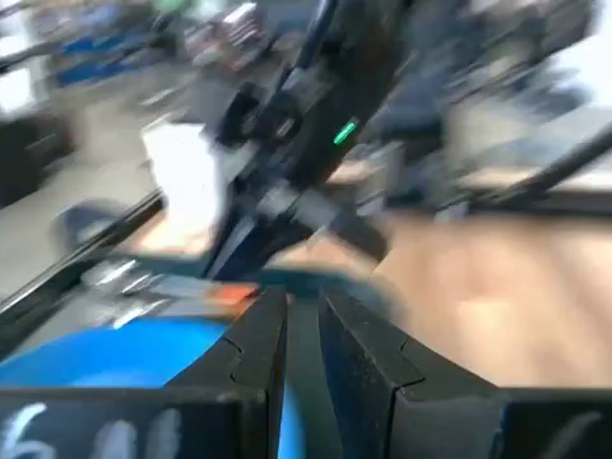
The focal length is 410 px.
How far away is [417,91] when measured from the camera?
1.718ft

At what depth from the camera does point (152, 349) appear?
1.081ft

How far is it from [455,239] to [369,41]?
343mm

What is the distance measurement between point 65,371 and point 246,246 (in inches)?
7.13

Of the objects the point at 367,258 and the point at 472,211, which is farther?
the point at 472,211

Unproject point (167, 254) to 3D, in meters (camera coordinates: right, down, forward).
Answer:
(-0.167, 0.030, 0.485)

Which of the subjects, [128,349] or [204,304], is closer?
[128,349]

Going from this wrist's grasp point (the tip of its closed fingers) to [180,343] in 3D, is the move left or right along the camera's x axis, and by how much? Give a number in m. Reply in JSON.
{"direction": "left", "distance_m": 0.103}

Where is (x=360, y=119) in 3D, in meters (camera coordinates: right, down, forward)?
(0.034, -0.072, 0.273)

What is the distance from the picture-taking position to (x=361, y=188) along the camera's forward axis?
637 mm

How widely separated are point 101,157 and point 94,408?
4629 mm

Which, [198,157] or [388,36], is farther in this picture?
[198,157]

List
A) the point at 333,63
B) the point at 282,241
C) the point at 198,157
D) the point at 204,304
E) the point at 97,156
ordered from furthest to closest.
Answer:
the point at 97,156
the point at 198,157
the point at 204,304
the point at 282,241
the point at 333,63

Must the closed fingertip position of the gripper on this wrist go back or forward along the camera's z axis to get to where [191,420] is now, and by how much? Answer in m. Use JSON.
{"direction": "back", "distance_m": 0.075}

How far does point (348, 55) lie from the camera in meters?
0.240

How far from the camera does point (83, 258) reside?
45.0 cm

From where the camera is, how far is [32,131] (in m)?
3.137

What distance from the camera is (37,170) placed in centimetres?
320.7

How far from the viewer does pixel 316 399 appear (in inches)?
11.92

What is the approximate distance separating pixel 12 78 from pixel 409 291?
4.385 metres

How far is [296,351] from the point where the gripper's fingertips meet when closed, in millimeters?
252

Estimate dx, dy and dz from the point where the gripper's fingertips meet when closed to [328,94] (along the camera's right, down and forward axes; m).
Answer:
(0.013, -0.101, 0.141)

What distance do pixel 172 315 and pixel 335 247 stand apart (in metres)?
0.214

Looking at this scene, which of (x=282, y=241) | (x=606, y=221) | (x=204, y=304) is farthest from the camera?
(x=606, y=221)

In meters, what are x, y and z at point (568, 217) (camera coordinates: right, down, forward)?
(0.342, -0.016, 0.571)

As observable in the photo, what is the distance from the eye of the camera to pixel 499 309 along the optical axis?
399 millimetres

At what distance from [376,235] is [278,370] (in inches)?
6.87
